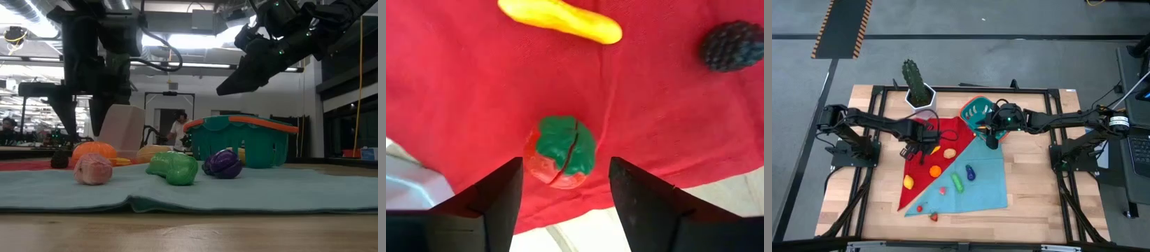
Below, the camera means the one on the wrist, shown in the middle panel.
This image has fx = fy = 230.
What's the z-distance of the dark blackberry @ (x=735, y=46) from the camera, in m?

The camera is 0.095 m from the dark blackberry @ (x=735, y=46).

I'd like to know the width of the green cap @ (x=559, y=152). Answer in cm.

It measures about 3.3 cm.

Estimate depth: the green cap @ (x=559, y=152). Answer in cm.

I'd estimate 11.7 cm.

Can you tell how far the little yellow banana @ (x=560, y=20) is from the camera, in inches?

4.5 in or so.

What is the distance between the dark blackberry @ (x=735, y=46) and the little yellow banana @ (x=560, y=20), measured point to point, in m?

Somewhere around 0.078 m.

